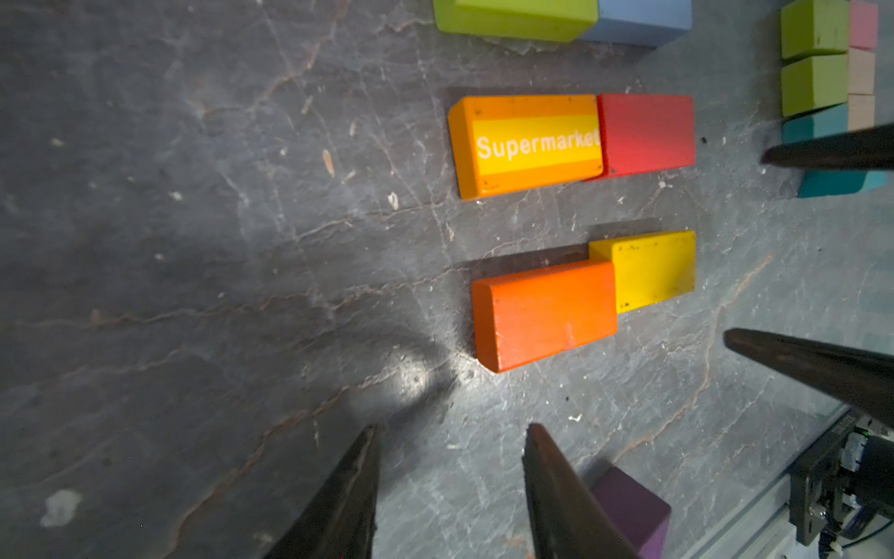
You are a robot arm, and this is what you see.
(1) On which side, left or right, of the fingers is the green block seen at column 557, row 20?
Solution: The green block seen at column 557, row 20? right.
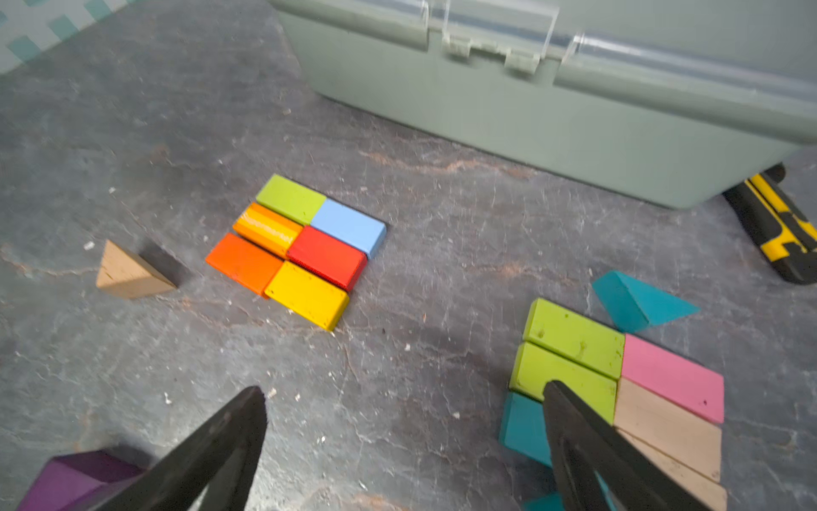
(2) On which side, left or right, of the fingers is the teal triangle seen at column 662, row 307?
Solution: The teal triangle seen at column 662, row 307? right.
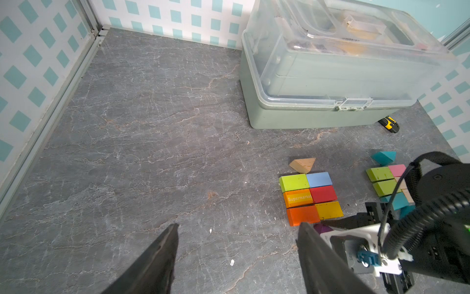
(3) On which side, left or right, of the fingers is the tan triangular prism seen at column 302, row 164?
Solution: The tan triangular prism seen at column 302, row 164? right.
